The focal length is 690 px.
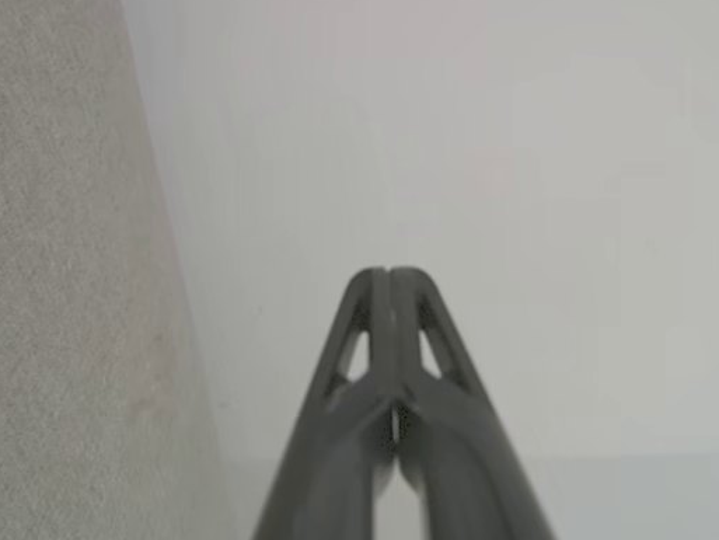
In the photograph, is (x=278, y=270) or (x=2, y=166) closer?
(x=2, y=166)

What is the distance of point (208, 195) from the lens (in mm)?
672

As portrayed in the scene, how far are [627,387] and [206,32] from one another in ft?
1.858

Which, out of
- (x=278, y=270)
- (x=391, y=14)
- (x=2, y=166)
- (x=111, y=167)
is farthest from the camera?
(x=278, y=270)

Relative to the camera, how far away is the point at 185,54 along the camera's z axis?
22.96 inches

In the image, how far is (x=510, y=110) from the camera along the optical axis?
1.906 ft

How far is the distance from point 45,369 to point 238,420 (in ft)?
2.033

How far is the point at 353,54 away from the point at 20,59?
0.364 metres

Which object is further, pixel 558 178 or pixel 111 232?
pixel 558 178

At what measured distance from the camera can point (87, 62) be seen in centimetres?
28.7

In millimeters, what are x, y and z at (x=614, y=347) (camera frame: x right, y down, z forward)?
(268, 80, 724)

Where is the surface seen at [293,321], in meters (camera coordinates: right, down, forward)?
(-0.070, 0.053, 0.759)

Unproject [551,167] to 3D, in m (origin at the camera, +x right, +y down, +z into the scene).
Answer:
(0.174, -0.093, 0.609)

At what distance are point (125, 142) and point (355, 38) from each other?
0.294 m

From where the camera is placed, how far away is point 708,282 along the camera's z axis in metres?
0.660

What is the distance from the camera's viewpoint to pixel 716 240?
24.80 inches

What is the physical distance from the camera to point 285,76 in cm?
58.8

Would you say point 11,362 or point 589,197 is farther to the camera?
point 589,197

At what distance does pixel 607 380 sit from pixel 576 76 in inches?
13.94

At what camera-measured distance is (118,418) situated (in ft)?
1.032

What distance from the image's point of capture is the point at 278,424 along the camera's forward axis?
2.804 feet

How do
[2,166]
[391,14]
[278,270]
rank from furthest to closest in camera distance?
[278,270] > [391,14] > [2,166]

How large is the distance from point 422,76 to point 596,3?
15.3 centimetres
